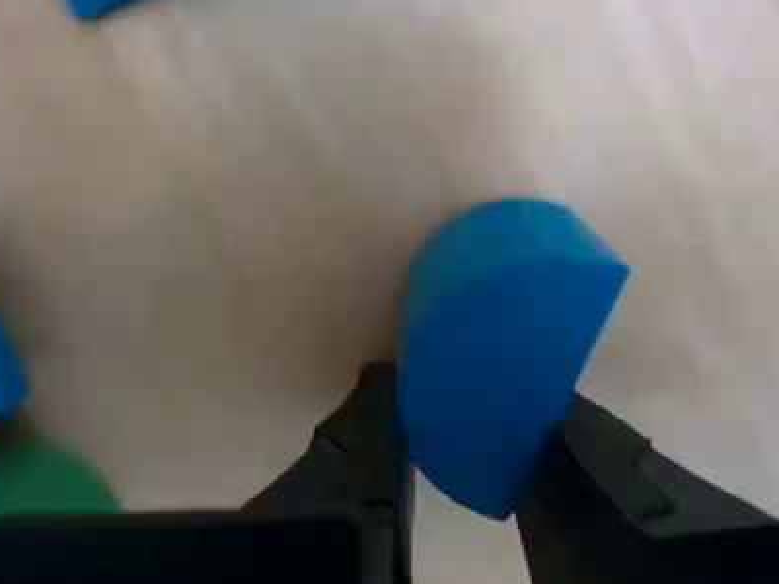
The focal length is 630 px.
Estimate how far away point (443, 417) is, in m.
0.081
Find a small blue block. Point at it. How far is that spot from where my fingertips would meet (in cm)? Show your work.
Where the fingertips would meet: at (470, 382), depth ≈ 10.9 cm
Small blue block: at (519, 279), depth ≈ 7.7 cm
Ahead = object depth - fingertip depth = 7.7 - 10.9 = -3.2 cm
Right of the fingertips ≈ 0.3 cm
Down from the fingertips ≈ -1.8 cm
Straight-line distance = sqrt(ahead^2 + right^2 + down^2) = sqrt((-3.2)^2 + 0.3^2 + (-1.8)^2) = 3.7 cm
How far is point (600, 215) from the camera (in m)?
0.101
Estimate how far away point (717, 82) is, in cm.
9.7
